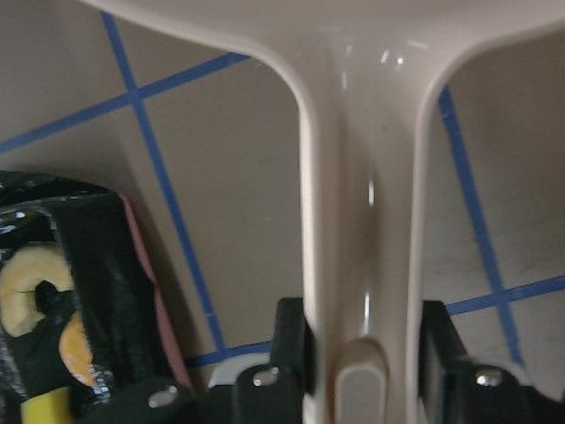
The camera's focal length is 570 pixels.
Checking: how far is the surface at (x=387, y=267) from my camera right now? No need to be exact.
15 centimetres
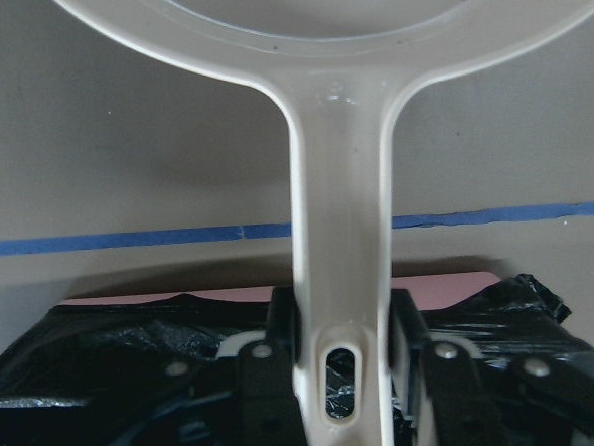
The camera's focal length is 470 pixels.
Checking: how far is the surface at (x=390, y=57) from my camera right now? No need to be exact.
15 centimetres
